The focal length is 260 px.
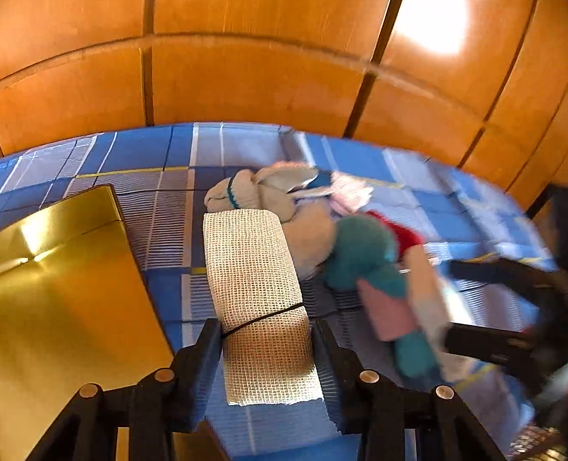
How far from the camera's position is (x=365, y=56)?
0.37 m

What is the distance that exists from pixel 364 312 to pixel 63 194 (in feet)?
1.24

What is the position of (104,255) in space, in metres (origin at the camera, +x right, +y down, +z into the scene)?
(-0.171, 0.020, 0.207)

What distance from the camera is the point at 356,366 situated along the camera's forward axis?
0.08m

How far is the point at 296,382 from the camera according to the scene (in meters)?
0.10

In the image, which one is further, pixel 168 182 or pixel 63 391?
pixel 168 182

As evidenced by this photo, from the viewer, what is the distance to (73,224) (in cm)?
20.0

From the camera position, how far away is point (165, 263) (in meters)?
0.21

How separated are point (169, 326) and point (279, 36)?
0.42 metres

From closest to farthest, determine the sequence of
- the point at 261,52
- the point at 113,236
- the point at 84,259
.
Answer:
the point at 84,259 < the point at 113,236 < the point at 261,52

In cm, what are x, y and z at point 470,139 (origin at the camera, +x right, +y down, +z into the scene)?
(49.4, -25.2, 53.4)

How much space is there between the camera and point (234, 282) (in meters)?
0.12

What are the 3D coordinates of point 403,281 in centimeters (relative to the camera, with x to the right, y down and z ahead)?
(9.0, 3.6, 17.8)

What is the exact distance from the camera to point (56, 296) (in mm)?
166

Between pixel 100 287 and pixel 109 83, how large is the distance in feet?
1.15

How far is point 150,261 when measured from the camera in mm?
214

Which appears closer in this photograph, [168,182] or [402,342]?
[402,342]

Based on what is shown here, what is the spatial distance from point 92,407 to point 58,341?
0.550ft

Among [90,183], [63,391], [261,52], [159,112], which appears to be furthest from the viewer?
[159,112]

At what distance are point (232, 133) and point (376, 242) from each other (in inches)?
11.45

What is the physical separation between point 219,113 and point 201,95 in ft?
0.16

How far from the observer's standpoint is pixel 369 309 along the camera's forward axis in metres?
0.20
